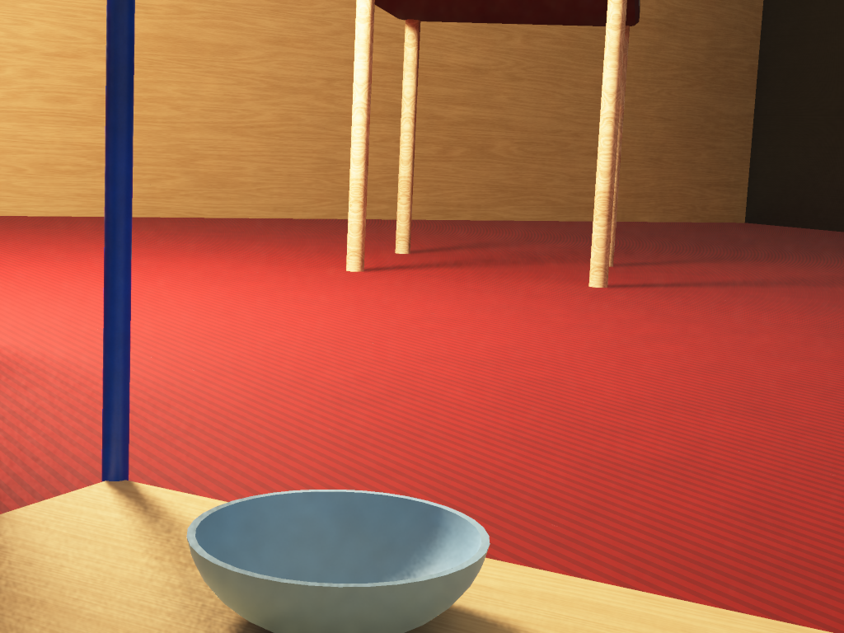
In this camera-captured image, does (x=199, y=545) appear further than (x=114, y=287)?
No

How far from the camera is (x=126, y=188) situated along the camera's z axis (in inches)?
22.74

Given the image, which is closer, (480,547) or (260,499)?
(480,547)

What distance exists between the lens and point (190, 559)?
1.605 ft

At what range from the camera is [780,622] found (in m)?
0.451

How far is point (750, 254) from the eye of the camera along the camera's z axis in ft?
8.651

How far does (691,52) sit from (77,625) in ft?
12.424

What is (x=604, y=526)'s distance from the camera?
61.0 cm

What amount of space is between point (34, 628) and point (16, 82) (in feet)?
8.255

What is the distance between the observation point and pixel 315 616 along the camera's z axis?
1.256ft

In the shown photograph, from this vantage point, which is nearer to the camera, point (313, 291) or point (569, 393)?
point (569, 393)

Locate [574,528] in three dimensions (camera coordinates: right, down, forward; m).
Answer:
(0.078, 0.109, 0.603)

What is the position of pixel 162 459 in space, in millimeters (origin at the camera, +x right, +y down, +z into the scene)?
(-154, 85, 698)

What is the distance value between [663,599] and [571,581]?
38 millimetres

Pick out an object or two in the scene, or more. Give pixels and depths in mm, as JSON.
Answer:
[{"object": "bowl", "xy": [337, 555], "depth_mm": 472}]

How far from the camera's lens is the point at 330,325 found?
1.261 metres

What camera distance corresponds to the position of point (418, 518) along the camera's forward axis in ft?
1.550

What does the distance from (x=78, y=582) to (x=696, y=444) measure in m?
0.468
